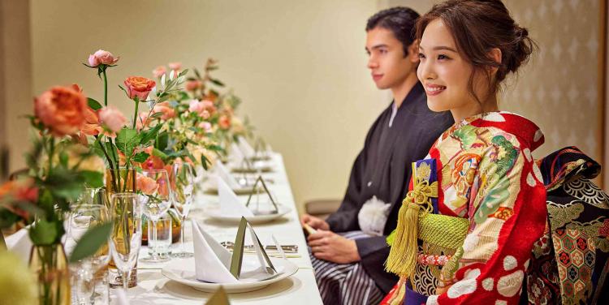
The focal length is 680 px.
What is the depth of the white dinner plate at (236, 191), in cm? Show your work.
Edge pixels: (204, 191), (264, 191)
Real size ≈ 26.5 cm
Size in the image = 264 - 204 = 60 px
Distance from the camera = focal length · real size / size in the image = 680 · 26.5 / 60 = 300.3 cm
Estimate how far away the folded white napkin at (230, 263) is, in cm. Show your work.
Edge pixels: (194, 270), (277, 270)
Real size ≈ 16.3 cm
Size in the image = 277 - 194 = 83 px
Distance from the camera = focal length · real size / size in the image = 680 · 16.3 / 83 = 133.5 cm
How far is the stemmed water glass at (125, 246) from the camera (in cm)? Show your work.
Edge pixels: (129, 192), (123, 288)
Real size ≈ 17.2 cm
Size in the image = √((129 - 123)² + (288 - 192)²) = 96 px
Distance from the camera = focal length · real size / size in the image = 680 · 17.2 / 96 = 121.8 cm
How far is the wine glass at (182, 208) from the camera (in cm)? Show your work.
Edge pixels: (182, 161), (182, 257)
Real size ≈ 24.3 cm
Size in the image = 257 - 161 = 96 px
Distance from the camera = focal length · real size / size in the image = 680 · 24.3 / 96 = 172.1 cm
